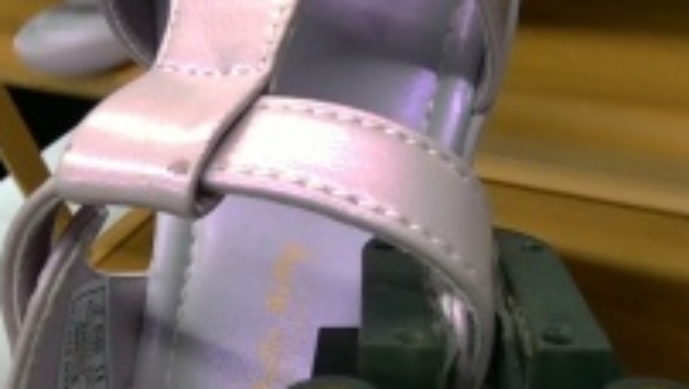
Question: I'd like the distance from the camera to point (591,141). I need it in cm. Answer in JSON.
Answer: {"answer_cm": 19}

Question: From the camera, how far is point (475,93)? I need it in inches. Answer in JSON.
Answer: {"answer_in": 6}

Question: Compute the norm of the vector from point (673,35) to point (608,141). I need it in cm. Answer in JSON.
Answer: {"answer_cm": 6}

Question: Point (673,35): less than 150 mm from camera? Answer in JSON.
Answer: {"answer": false}

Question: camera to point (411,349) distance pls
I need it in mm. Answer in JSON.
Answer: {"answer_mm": 77}

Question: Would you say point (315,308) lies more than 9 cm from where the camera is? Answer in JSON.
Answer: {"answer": true}

